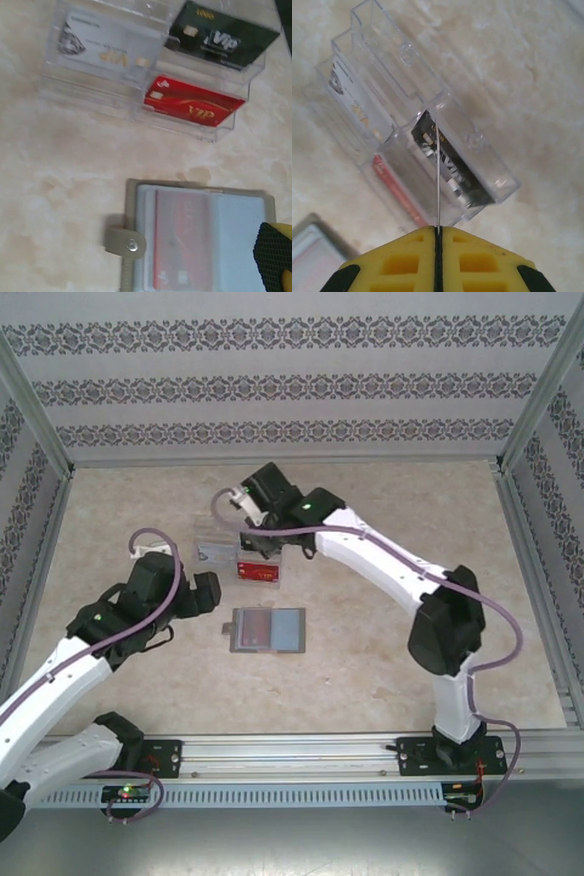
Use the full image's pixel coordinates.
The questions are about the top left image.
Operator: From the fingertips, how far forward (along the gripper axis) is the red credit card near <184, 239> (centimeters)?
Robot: ~14 centimeters.
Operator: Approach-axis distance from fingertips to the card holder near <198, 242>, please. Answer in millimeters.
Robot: ~137 millimeters.
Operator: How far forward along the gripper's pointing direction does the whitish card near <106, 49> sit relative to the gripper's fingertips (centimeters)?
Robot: ~21 centimeters.
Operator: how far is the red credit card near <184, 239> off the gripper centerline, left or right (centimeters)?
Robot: Right 7 centimeters.
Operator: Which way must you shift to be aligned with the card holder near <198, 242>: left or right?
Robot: Right.
